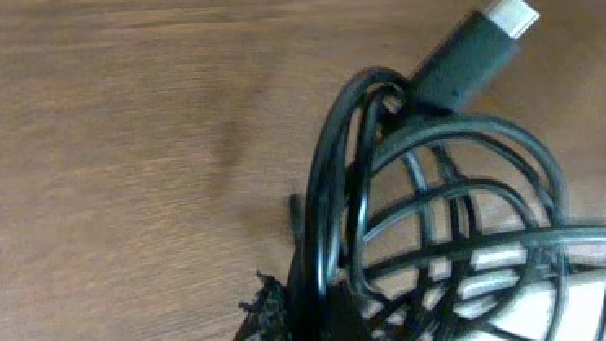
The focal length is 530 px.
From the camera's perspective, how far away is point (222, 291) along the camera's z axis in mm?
253

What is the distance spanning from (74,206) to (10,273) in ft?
0.122

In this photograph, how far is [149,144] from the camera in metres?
0.236

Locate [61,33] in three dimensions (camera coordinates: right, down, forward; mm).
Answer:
(-102, -58, 221)

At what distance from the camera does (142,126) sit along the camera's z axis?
0.234m

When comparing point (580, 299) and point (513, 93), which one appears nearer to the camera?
point (513, 93)

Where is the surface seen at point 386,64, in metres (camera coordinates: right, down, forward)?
(0.042, -0.053, 0.260)

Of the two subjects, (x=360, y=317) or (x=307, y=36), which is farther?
(x=307, y=36)

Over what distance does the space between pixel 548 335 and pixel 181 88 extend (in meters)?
0.243

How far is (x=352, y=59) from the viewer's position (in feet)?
0.838

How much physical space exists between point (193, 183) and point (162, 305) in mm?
57

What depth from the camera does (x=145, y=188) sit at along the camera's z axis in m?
0.238

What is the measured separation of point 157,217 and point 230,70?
74 mm

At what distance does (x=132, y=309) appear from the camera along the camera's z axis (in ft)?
0.798

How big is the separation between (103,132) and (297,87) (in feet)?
0.292

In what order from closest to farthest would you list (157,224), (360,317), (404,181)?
1. (360,317)
2. (157,224)
3. (404,181)

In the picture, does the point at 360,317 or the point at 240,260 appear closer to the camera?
the point at 360,317

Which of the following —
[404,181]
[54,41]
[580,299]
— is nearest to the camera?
[54,41]

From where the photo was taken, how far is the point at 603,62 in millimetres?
295

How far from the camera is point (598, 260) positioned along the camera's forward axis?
0.309m

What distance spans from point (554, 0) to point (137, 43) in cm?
22.2

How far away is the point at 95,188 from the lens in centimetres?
23.3

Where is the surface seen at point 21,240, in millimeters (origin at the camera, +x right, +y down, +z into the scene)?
(-118, 29, 228)
